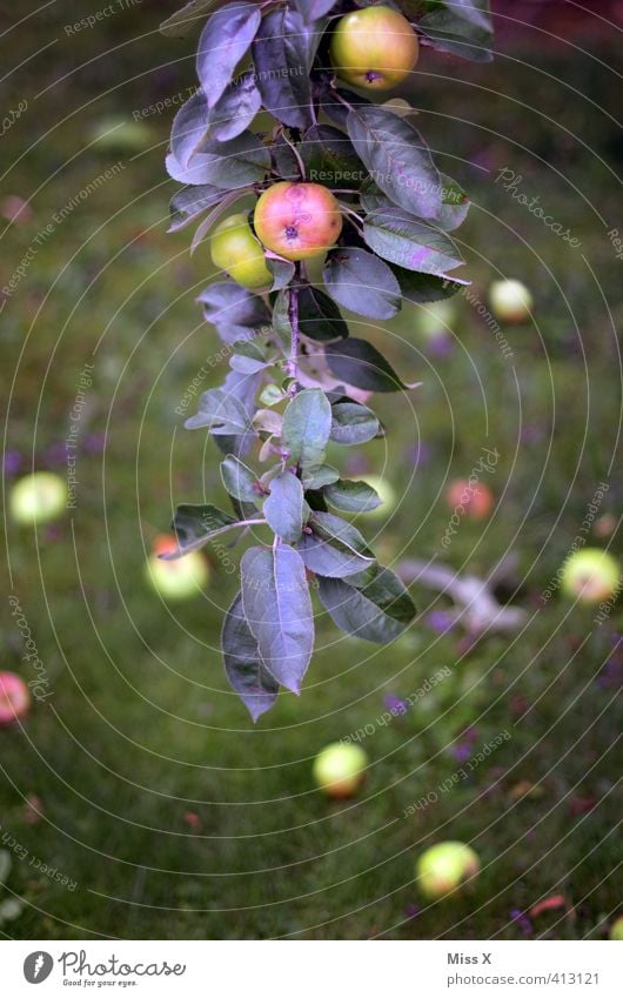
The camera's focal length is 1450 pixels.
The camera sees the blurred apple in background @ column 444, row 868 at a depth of 1.29 meters.
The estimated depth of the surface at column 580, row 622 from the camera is 1.57 meters.
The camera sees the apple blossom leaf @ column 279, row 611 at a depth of 0.95 meters.
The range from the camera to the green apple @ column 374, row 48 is 0.90 meters.
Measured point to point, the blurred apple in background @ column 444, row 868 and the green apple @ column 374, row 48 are 0.73 meters apart.
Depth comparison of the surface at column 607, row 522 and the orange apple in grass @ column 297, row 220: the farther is the surface at column 607, row 522.
